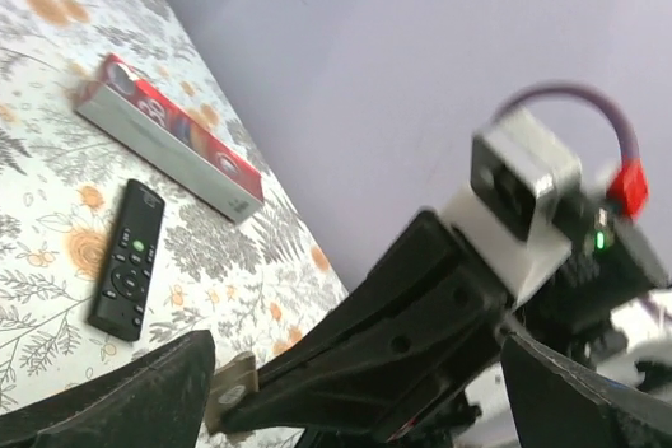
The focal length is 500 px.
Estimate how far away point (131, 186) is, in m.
0.426
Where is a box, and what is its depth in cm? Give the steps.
Location: (116, 101)
Endpoints: (91, 79), (253, 211)
Size in the image = √((253 - 91)² + (211 - 79)²) = 209 px
Real size ≈ 19.2 cm
Distance = focal length · real size / size in the image = 500 · 19.2 / 209 = 45.9 cm
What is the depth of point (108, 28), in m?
0.527
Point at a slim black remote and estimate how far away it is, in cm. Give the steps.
Location: (120, 304)
Endpoints: (107, 254), (151, 266)
Size in the image = √((151 - 107)² + (266 - 254)²) = 46 px
Real size ≈ 3.5 cm
Distance = focal length · real size / size in the image = 500 · 3.5 / 46 = 38.0 cm
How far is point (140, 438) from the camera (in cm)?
10.4
